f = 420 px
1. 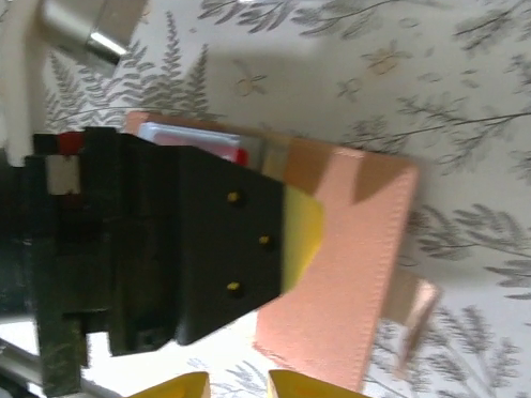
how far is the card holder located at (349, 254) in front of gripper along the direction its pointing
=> 3.1 in
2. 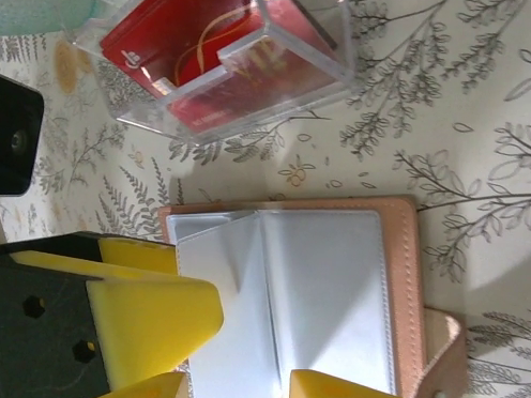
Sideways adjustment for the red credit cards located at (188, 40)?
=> left 0.7 in
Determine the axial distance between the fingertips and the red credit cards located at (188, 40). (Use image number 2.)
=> 3.9 in
